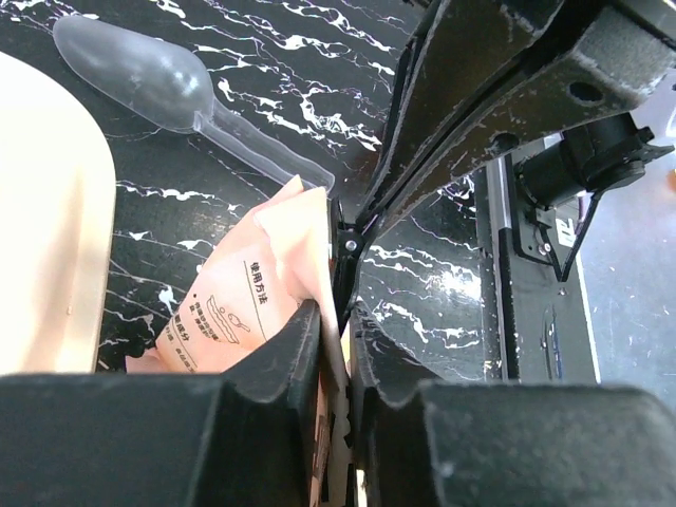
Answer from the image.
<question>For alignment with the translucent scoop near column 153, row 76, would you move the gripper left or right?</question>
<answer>The answer is left.</answer>
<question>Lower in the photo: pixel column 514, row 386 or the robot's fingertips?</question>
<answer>In the photo, pixel column 514, row 386 appears lower than the robot's fingertips.</answer>
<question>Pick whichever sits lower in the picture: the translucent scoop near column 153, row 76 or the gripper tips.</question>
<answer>In the picture, the gripper tips appear lower than the translucent scoop near column 153, row 76.</answer>
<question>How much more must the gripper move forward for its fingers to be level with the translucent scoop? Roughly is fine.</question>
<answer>Roughly 205 mm.</answer>
